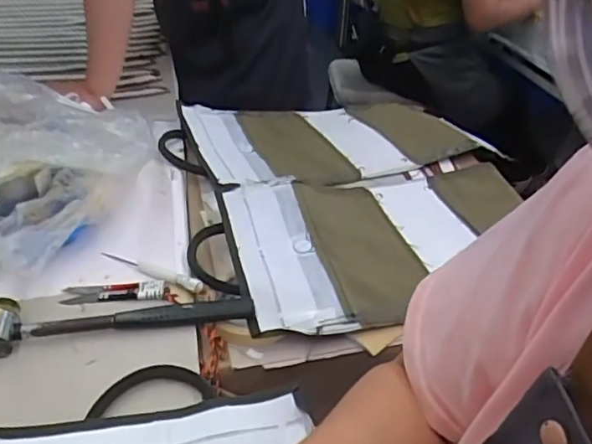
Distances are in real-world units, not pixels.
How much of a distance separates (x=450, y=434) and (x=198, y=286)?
0.301 meters

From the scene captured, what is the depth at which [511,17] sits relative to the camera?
5.358 feet

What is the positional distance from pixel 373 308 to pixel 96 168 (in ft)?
1.031

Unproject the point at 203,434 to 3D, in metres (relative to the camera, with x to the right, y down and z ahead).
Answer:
(-0.070, 0.162, 0.415)

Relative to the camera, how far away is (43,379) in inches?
18.42

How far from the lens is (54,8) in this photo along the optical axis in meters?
1.194

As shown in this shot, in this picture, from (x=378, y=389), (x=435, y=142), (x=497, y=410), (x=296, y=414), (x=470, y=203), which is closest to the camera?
(x=497, y=410)

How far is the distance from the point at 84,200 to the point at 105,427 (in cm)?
26.7

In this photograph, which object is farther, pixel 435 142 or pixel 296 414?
pixel 435 142

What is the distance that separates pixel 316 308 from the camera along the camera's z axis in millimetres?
541

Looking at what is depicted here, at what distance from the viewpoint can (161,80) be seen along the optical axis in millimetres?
1009

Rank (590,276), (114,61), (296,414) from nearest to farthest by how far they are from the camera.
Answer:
(590,276) → (296,414) → (114,61)

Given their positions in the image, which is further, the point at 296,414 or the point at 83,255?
the point at 83,255

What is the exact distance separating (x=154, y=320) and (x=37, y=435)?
0.136 meters

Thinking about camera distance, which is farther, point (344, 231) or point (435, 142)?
point (435, 142)

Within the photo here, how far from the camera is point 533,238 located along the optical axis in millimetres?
263

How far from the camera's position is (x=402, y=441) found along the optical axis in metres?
0.299

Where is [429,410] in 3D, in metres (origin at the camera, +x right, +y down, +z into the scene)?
(0.081, 0.115, 0.330)

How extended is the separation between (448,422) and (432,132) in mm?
644

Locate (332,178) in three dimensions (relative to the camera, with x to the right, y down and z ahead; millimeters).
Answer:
(52, -62, 763)

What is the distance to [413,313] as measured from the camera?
37.5cm

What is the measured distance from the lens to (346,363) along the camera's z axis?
52.7cm

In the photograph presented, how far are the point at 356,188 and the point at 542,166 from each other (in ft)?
5.025
